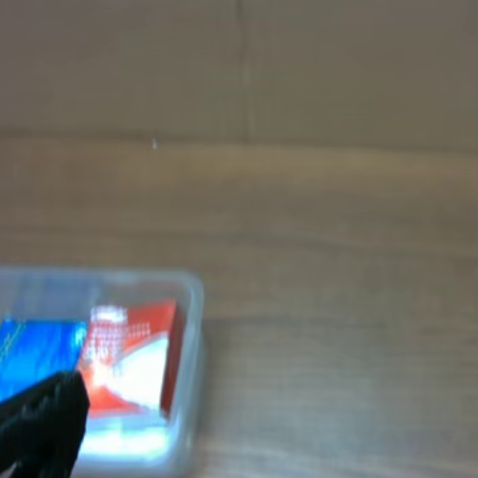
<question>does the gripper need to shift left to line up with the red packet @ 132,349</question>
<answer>Yep.</answer>
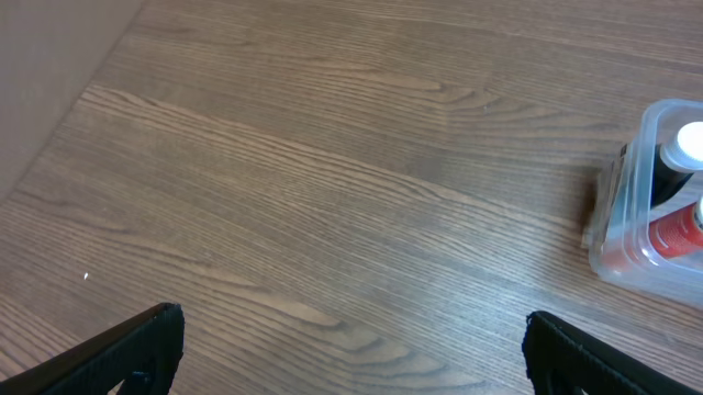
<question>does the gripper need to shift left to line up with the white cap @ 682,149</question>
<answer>Nope.</answer>
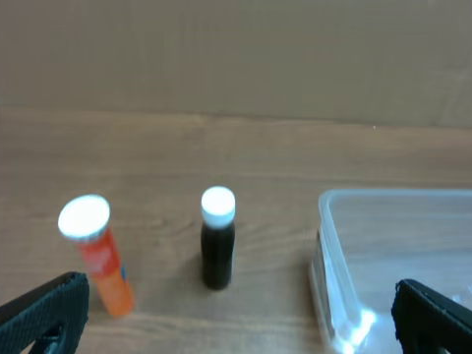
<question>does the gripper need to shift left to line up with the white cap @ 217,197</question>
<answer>Yep.</answer>
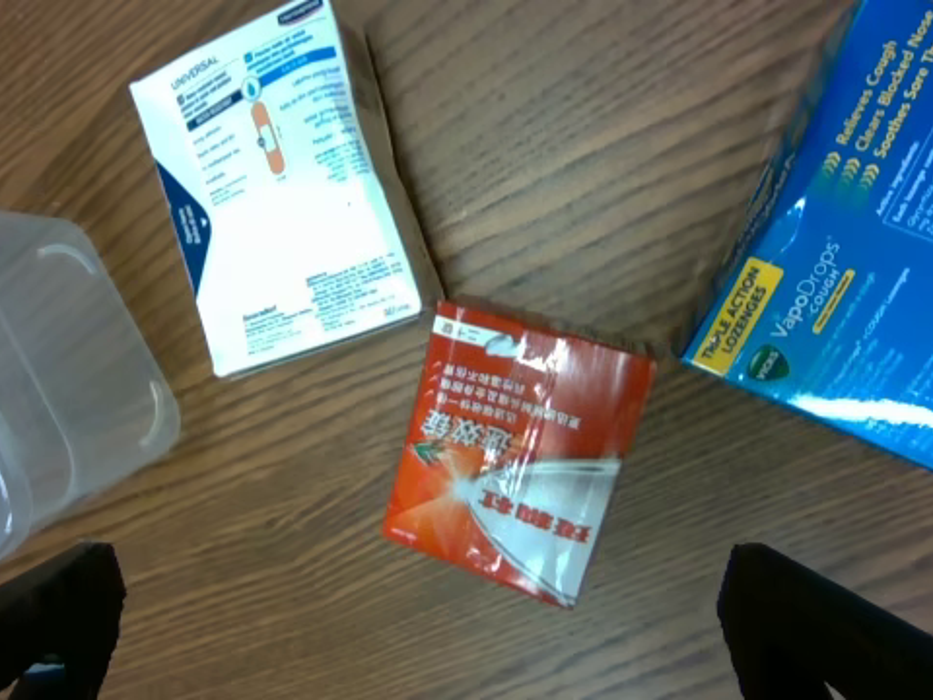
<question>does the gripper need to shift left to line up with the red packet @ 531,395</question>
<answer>Nope.</answer>
